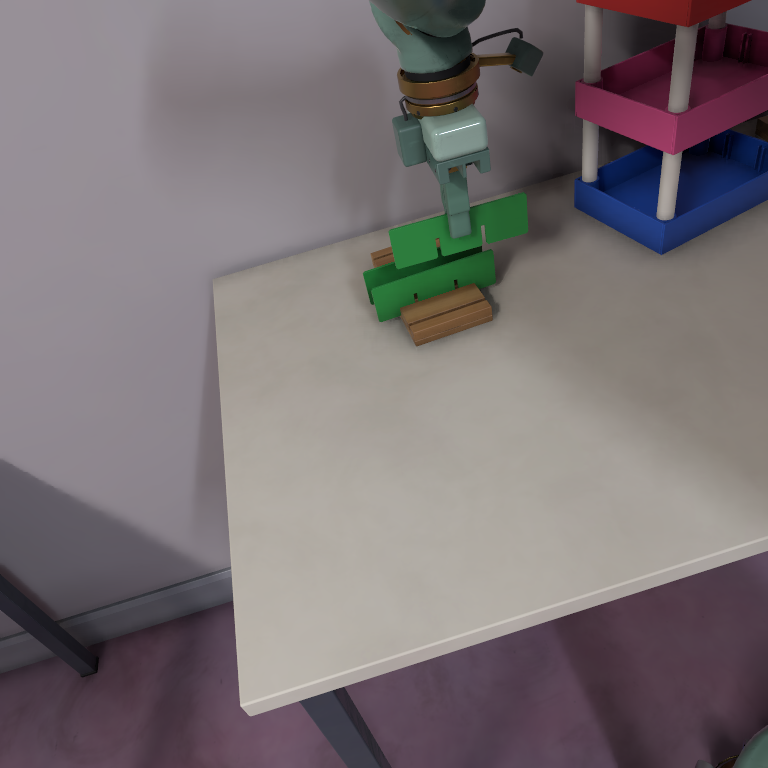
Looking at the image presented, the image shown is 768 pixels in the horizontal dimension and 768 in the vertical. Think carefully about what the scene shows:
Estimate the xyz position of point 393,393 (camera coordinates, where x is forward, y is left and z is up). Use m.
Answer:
(0.671, -0.010, -0.010)

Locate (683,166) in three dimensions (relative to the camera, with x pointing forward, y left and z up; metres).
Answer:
(0.864, -0.393, 0.285)

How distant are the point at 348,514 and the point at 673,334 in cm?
36.7

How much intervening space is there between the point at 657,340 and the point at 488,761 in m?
0.81

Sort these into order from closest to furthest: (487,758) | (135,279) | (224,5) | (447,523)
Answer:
1. (447,523)
2. (224,5)
3. (135,279)
4. (487,758)

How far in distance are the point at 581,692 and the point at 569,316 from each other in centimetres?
76.7

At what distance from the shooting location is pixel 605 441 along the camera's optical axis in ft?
1.90

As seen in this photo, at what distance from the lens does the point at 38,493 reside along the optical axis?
1.10 m

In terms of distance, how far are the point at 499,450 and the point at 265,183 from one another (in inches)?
18.75

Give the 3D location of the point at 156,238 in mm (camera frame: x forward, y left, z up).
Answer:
(857, 296, 189)

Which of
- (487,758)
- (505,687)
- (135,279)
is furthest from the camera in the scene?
(505,687)

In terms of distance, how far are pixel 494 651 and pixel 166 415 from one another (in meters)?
0.73

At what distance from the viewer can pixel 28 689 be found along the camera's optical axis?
1351 mm

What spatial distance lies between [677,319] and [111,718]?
1247 millimetres

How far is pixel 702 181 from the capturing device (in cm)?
83.1

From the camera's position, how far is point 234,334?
79.6 cm

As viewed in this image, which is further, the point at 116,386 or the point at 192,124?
the point at 116,386

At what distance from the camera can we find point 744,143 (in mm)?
827

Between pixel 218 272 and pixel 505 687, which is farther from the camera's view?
pixel 505 687

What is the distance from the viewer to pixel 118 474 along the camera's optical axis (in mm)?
1113

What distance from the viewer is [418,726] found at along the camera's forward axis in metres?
1.16

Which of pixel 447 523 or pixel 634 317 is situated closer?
pixel 447 523

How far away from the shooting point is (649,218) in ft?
2.42
